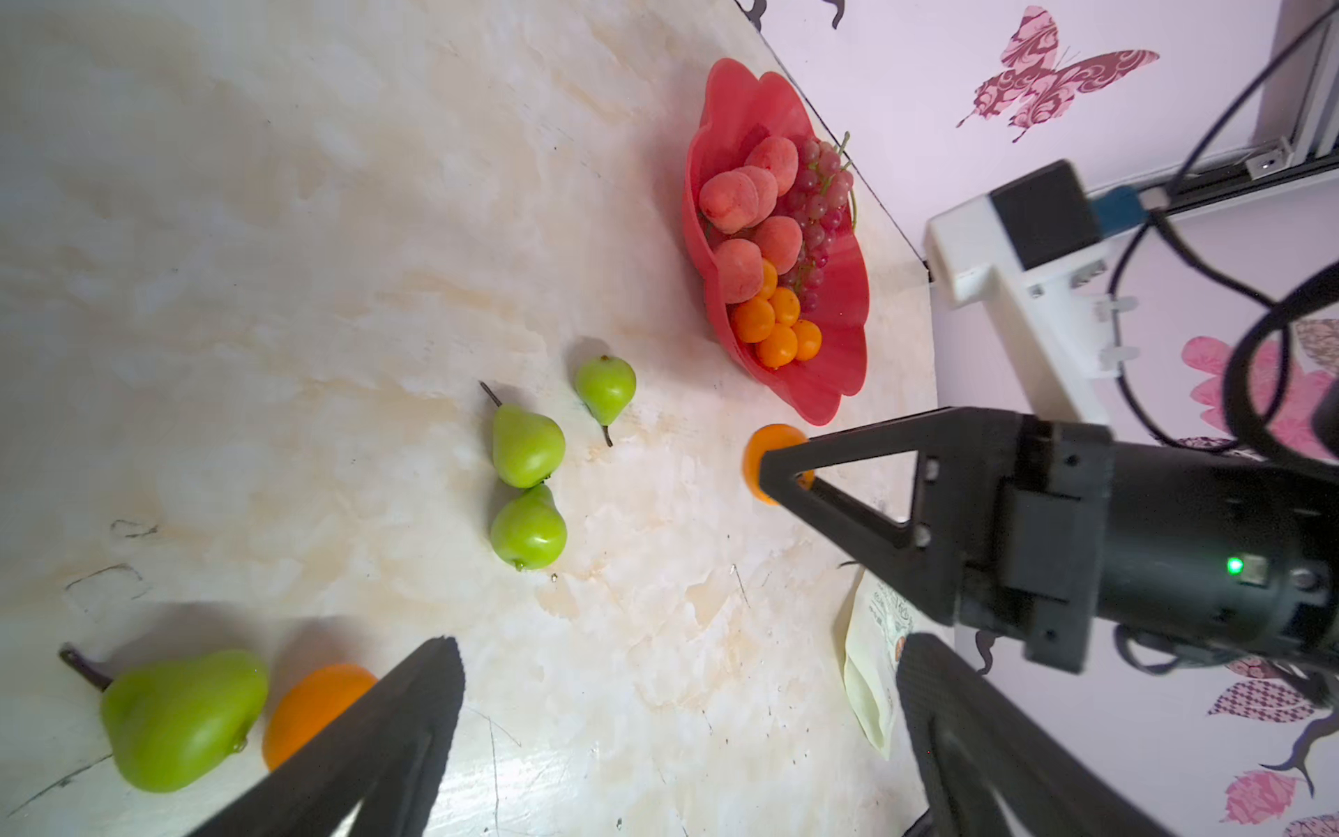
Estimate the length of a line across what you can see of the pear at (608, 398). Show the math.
Physical span ≈ 2.7 cm
Edge pixels: (588, 410), (635, 383)
Span in pixels = √((635 − 588)² + (410 − 383)²) = 54 px
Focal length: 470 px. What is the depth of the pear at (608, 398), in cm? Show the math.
Depth = focal length × physical span / span in pixels = 470 × 2.7 / 54 = 23.5 cm
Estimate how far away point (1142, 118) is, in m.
0.59
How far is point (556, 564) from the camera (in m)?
0.23
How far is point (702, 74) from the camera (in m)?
0.38
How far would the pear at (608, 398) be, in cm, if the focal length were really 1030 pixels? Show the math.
Depth = focal length × physical span / span in pixels = 1030 × 2.7 / 54 = 51.5 cm
